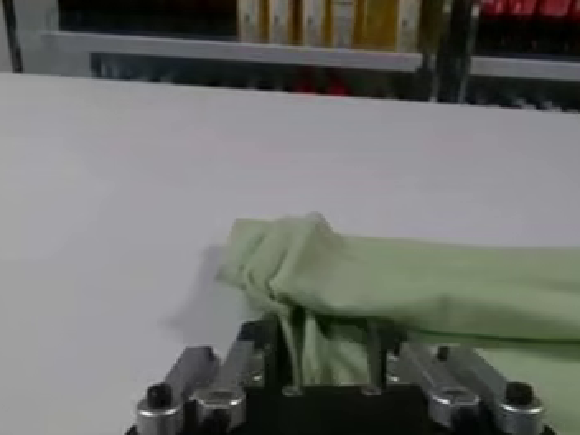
How much farther from the viewer is the spot at <533, 94> than the spot at <368, 210> in cm? Format: JSON
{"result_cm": 110.3}
More than 20 centimetres between the camera and the spot at <336, 261>? Format: JSON
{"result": true}
I need to know which of the spot at <384, 226> and the spot at <46, 145> is farther from the camera. Format: JSON
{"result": "spot at <46, 145>"}
